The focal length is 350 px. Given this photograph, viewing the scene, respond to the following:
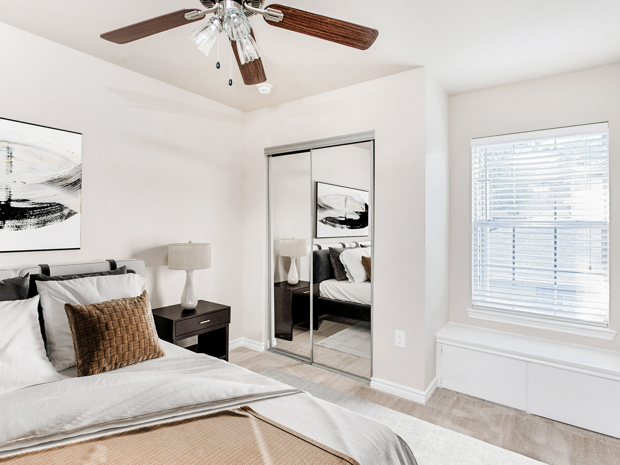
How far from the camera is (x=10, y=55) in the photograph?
86.7 inches

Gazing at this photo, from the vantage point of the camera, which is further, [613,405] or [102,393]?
[613,405]

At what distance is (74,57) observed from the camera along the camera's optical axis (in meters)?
2.50

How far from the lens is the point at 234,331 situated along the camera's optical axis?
382 centimetres

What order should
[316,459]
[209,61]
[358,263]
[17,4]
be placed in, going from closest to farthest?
[316,459]
[17,4]
[209,61]
[358,263]

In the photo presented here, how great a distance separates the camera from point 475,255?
3.28m

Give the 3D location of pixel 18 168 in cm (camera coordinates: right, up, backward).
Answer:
(-188, 42, -223)

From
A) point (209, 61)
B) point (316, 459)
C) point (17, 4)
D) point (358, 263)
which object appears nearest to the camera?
point (316, 459)

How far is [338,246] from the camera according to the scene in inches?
129

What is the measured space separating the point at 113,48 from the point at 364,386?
10.7 feet

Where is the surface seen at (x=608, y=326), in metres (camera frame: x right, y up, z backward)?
(2.29, -0.72, -2.71)

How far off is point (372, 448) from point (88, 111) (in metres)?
2.85

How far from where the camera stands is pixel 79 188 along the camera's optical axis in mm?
2532

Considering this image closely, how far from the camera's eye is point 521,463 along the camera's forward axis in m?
2.05

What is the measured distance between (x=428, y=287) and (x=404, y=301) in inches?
8.5

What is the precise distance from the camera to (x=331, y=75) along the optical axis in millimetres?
2909

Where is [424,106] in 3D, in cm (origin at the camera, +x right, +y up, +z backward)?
(89, 98, -274)

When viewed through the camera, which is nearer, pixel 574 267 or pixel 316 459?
pixel 316 459

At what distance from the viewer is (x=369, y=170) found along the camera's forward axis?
303 centimetres

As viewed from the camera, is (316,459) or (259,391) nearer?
(316,459)

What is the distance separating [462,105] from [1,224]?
12.2ft

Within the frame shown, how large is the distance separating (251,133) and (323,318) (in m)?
2.12

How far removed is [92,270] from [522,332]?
3475 millimetres
